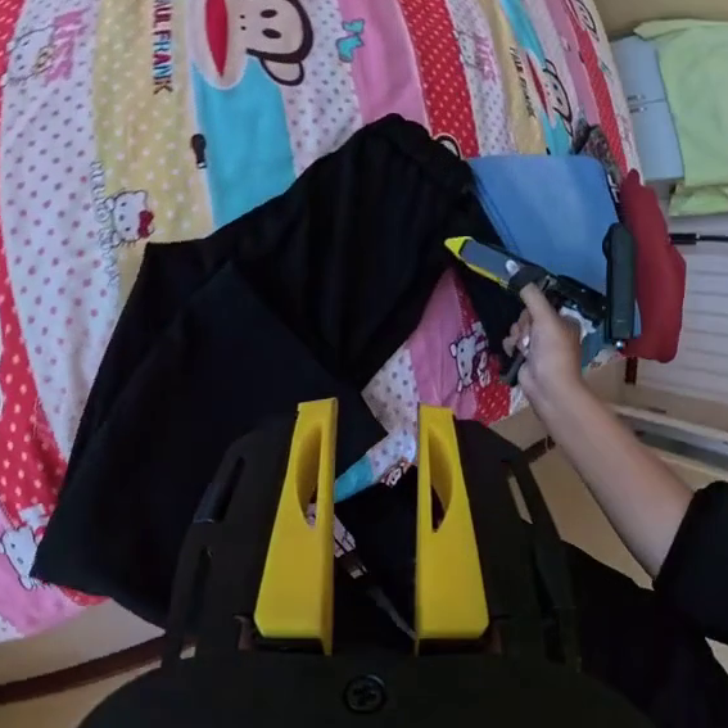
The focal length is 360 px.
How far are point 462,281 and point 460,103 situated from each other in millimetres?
274

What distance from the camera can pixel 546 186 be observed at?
16.55 inches

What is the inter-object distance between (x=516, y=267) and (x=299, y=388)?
25.0 centimetres

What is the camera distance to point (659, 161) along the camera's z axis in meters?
1.181

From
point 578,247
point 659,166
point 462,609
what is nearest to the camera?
point 462,609

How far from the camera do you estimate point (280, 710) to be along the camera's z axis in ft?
0.122

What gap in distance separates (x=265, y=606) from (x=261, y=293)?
0.969ft

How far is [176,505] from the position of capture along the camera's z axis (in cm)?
28.5

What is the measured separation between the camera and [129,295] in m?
0.283

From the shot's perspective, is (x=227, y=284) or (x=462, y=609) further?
(x=227, y=284)

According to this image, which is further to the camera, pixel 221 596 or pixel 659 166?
pixel 659 166

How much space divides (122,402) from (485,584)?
30.8 cm

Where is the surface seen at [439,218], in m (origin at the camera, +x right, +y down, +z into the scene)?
(0.086, -0.170, 0.400)

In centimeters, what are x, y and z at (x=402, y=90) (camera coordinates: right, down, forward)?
(4.5, -36.2, 40.3)

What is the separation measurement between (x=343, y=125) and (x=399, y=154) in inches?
3.12

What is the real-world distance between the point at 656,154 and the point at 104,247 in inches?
78.74

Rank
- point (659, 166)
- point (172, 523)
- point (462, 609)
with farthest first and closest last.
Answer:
point (659, 166) → point (172, 523) → point (462, 609)

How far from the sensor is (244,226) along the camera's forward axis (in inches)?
12.62

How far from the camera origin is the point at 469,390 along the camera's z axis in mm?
489

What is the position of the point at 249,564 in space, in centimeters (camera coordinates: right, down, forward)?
(-2.5, 4.1, 6.6)

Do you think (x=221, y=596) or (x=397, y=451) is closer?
(x=221, y=596)

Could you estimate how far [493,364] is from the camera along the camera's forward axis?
0.523 metres

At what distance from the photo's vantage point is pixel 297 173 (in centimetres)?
36.0
